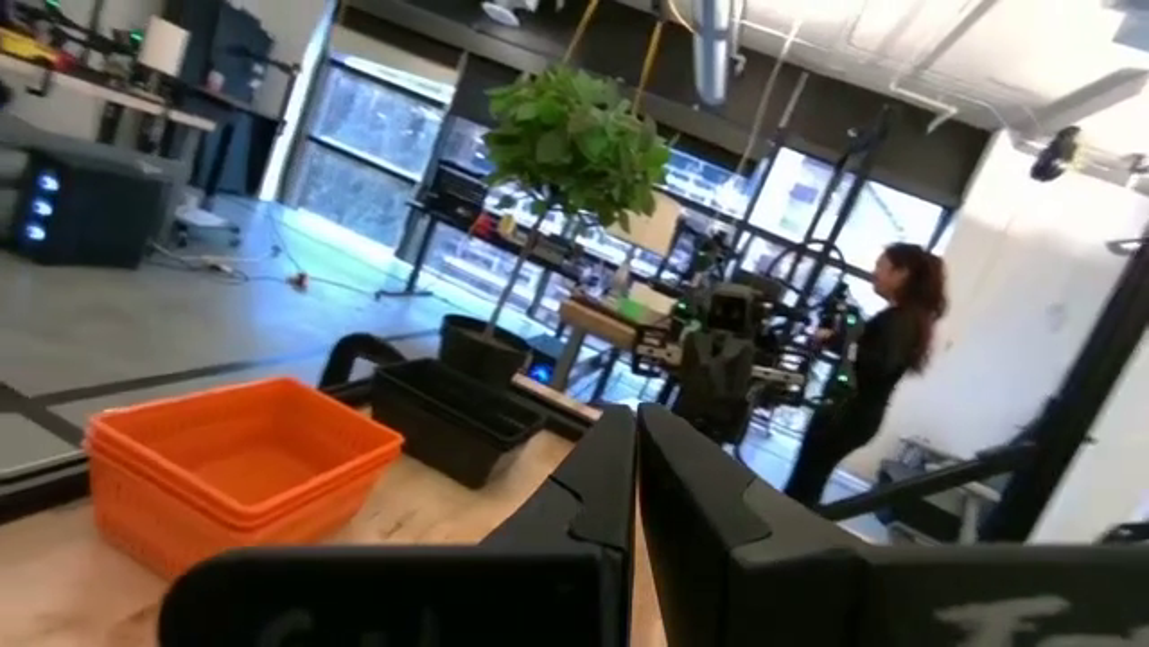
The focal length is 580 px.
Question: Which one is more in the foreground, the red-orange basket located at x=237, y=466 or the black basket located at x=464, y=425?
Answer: the red-orange basket

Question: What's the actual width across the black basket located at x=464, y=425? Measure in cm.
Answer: ~15.3 centimeters

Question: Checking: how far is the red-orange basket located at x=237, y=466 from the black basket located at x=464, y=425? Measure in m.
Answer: ~0.188 meters

